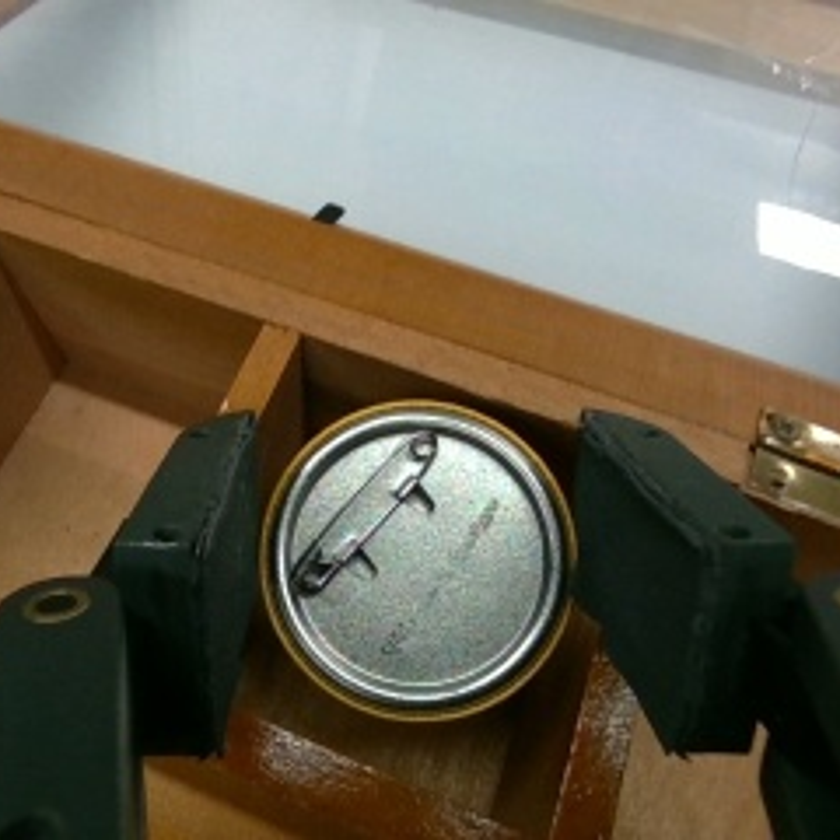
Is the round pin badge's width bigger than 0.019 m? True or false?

True.

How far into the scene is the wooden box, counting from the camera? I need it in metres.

0.136

